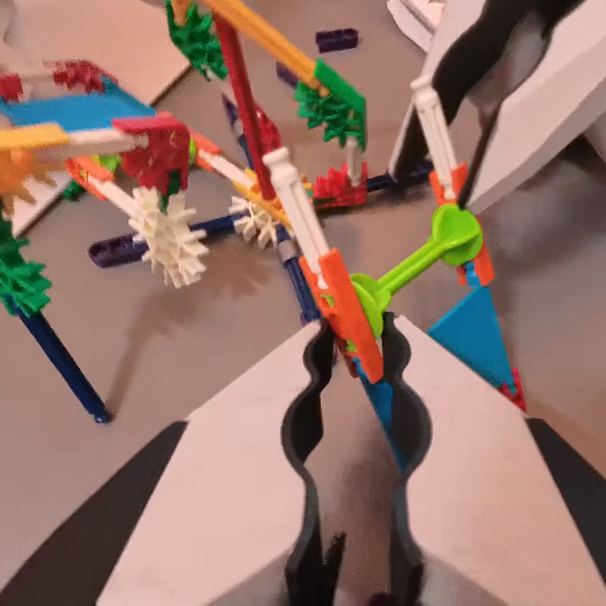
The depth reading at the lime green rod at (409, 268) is 14.1 centimetres.
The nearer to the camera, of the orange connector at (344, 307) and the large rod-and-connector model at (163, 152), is the orange connector.
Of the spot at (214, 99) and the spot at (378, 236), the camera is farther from the spot at (214, 99).
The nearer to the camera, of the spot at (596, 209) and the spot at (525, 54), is the spot at (525, 54).
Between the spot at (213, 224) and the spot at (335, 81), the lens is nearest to the spot at (335, 81).
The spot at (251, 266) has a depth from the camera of 22.9 centimetres.
